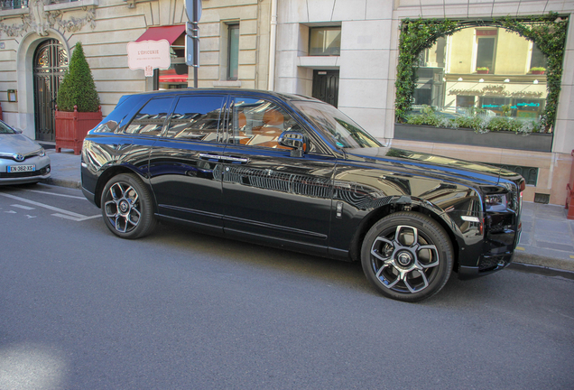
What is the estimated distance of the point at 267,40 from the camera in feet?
39.3

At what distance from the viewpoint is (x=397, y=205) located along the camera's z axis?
405cm

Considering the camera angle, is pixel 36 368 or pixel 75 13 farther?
pixel 75 13

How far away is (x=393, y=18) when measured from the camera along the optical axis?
10195 mm

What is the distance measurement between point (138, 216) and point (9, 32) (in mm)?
16918

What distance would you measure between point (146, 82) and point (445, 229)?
40.9 ft

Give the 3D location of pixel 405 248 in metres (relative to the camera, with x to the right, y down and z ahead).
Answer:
(1.03, 0.46, 3.94)

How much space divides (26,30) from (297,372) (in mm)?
19113

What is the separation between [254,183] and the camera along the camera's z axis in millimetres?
4555

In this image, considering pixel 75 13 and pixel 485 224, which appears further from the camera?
pixel 75 13

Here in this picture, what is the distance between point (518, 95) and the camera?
937 cm

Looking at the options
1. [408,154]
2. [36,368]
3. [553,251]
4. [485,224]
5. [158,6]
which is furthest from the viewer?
[158,6]

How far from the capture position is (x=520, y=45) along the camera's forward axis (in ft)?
30.4

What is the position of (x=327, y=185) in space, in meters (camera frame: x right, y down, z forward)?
(0.37, -0.09, 4.23)

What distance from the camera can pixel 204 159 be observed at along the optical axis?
4848 mm

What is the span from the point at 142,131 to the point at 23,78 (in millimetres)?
15445

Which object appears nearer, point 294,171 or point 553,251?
point 294,171

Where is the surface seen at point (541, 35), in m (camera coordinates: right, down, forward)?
(4.95, -3.10, 8.88)

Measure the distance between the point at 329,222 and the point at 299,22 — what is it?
334 inches

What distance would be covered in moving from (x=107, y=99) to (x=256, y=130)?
12.3m

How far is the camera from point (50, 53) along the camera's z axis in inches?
686

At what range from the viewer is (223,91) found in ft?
16.4

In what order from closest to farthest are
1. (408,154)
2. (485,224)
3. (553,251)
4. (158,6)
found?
(485,224)
(408,154)
(553,251)
(158,6)
